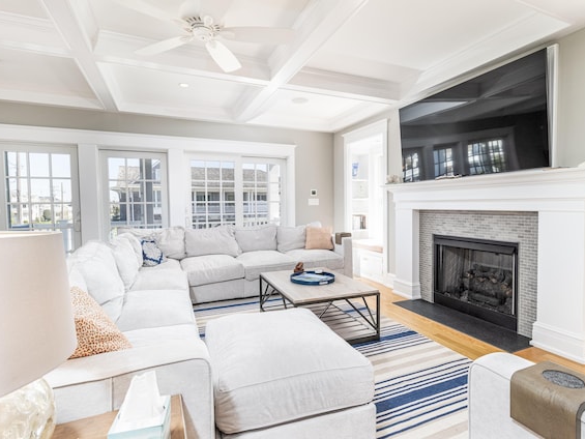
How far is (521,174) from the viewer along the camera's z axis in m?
2.49

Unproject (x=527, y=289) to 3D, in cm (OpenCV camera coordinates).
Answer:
(199, 59, 267)

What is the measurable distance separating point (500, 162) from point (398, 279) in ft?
6.11

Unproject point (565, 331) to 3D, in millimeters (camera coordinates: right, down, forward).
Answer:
(2025, 831, 2327)

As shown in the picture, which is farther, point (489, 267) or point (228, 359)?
point (489, 267)

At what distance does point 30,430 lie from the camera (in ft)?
2.32

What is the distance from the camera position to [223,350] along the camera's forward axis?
61.2 inches

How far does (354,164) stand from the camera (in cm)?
583

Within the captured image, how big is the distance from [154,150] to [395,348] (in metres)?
4.12

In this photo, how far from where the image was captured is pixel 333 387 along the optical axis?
137cm

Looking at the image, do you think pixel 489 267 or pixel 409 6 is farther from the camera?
pixel 489 267

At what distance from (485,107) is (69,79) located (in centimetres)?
428

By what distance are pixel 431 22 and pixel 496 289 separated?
2444mm

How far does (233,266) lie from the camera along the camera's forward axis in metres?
3.74

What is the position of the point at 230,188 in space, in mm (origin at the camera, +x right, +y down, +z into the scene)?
(-1002, -496, 5285)

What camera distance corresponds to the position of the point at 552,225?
2.39 meters

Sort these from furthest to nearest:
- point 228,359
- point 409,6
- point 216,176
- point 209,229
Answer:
point 216,176
point 209,229
point 409,6
point 228,359

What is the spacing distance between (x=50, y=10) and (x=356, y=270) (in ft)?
15.1

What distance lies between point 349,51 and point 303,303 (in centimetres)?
233

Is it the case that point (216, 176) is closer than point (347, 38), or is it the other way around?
point (347, 38)

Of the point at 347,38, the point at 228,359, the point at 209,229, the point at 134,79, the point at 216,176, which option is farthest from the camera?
the point at 216,176

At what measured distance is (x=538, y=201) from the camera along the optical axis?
247cm

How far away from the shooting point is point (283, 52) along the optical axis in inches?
114
